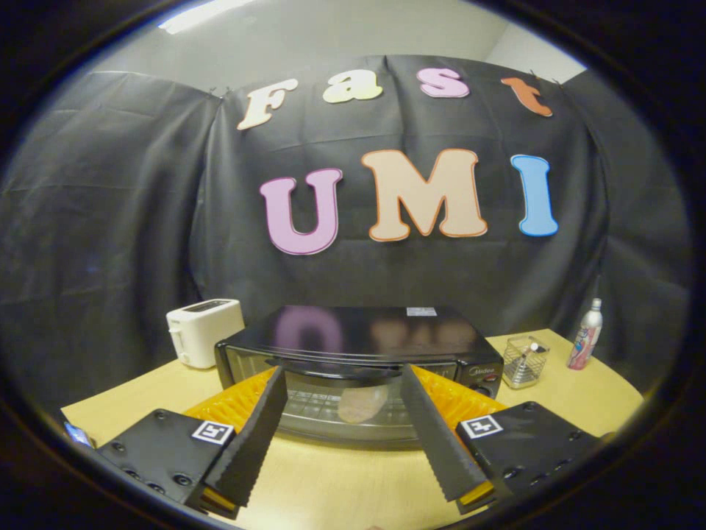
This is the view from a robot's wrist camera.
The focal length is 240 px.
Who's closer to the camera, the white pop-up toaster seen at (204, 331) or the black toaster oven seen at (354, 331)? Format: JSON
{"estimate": "black toaster oven"}

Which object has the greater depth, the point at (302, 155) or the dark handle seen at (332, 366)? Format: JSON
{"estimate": "point at (302, 155)"}

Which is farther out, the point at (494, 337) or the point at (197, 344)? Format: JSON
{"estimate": "point at (494, 337)"}

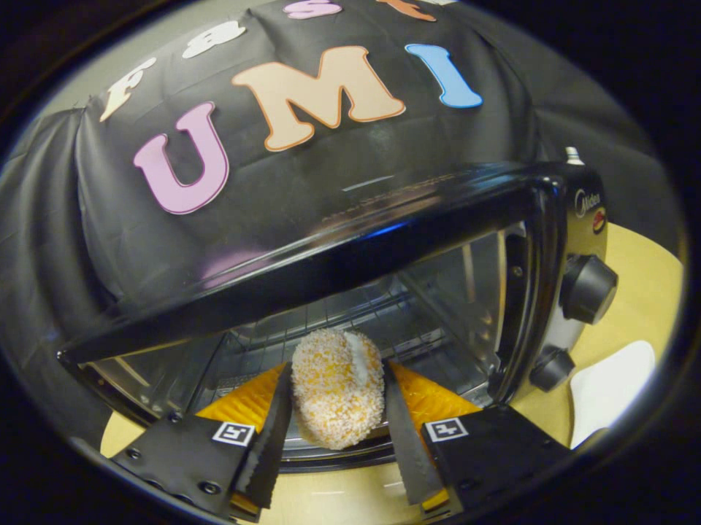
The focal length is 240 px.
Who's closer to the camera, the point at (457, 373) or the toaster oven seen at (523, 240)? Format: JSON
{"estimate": "toaster oven seen at (523, 240)"}

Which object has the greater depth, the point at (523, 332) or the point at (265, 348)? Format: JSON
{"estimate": "point at (265, 348)"}

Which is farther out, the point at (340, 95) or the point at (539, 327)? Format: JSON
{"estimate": "point at (340, 95)"}

